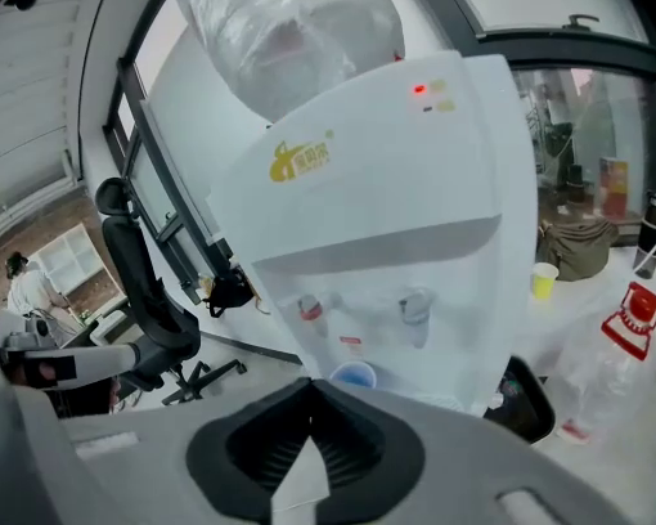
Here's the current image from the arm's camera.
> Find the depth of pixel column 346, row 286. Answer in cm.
22.9 cm.
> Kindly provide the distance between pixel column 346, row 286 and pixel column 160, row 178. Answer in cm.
166.3 cm.
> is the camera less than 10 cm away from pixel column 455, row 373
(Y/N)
N.
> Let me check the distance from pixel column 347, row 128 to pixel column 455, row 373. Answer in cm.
29.3 cm.
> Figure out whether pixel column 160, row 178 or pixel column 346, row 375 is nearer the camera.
Pixel column 346, row 375.
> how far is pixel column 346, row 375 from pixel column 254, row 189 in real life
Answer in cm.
28.9 cm.
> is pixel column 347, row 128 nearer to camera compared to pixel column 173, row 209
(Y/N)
Y.
